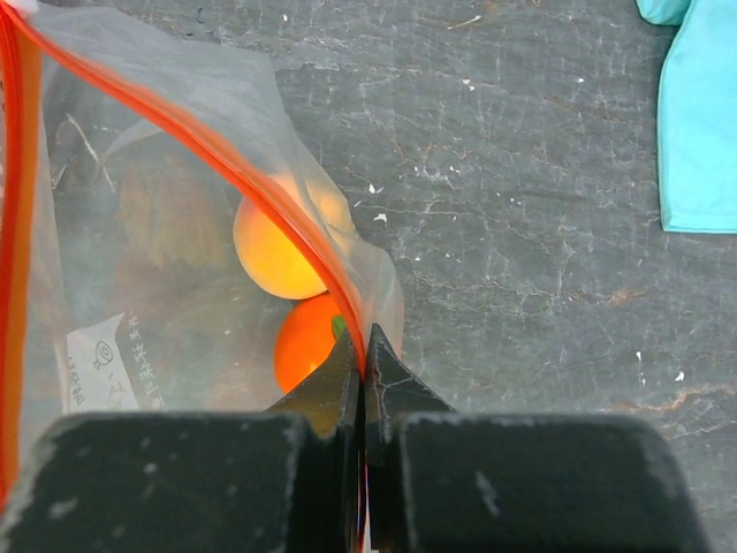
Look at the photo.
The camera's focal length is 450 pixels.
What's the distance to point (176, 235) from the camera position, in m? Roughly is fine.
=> About 0.35 m.
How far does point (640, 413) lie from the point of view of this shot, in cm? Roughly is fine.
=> Depth: 41 cm.
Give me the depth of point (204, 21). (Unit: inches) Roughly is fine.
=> Somewhere near 14 in.
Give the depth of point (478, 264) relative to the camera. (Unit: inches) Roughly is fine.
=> That's 15 in.
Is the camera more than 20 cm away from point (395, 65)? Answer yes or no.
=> yes
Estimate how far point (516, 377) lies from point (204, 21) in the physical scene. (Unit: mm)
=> Straight line: 393 mm.
